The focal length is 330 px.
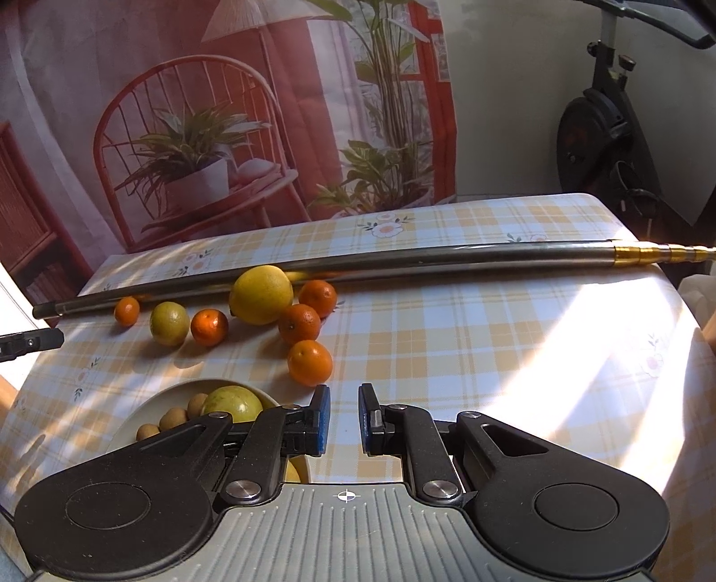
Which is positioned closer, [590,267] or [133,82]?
[590,267]

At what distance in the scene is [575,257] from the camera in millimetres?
281

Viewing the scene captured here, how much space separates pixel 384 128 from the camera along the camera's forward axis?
29.70 inches

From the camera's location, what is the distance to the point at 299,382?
0.860 feet

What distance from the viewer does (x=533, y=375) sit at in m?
0.230

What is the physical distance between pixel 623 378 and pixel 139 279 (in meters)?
0.635

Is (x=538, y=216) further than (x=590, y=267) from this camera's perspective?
Yes

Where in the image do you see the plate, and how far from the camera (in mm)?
(134,421), 248 mm

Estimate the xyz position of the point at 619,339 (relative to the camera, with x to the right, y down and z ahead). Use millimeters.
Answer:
(248, 24, 225)

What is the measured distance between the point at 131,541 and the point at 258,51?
75.5cm

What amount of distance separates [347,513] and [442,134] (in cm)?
98.3

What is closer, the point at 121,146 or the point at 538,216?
the point at 538,216

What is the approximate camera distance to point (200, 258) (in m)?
0.467

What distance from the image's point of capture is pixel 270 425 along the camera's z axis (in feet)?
0.283

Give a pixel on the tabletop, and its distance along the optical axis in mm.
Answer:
(448, 349), 267 mm

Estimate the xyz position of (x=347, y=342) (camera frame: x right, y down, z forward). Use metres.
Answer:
(0.004, 0.026, 0.297)

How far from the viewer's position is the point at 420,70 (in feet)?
2.235

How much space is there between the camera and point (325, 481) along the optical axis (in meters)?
0.212

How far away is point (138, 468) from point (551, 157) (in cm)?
154.5
